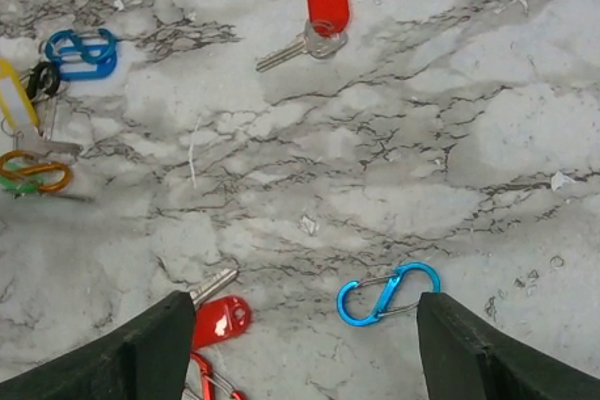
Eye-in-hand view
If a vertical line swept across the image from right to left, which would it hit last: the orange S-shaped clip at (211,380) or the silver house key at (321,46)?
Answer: the orange S-shaped clip
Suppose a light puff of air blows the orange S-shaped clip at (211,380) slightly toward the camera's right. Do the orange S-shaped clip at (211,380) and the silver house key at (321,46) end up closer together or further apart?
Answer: closer together
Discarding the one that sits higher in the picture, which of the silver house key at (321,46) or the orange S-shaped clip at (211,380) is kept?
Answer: the orange S-shaped clip
